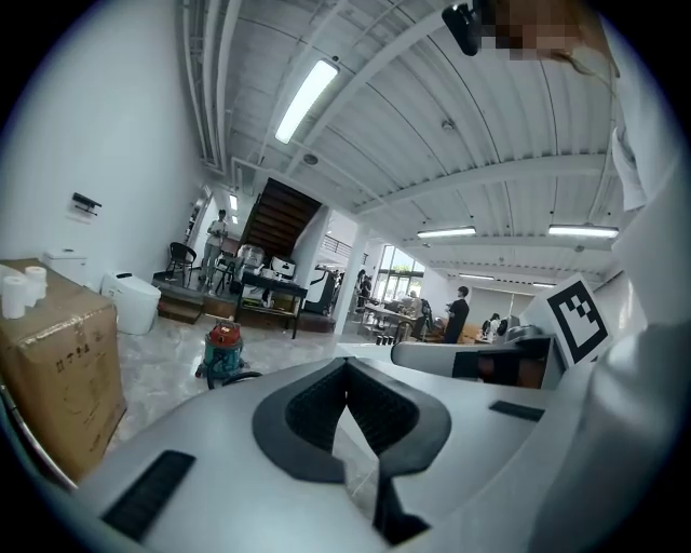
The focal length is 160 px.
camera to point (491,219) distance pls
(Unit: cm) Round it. 224 centimeters
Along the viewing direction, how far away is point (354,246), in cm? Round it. 372 centimeters
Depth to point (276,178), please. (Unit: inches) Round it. 105 inches
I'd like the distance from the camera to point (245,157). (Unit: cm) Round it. 234 centimeters
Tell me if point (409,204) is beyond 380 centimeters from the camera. no
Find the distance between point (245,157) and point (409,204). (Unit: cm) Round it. 323 centimeters
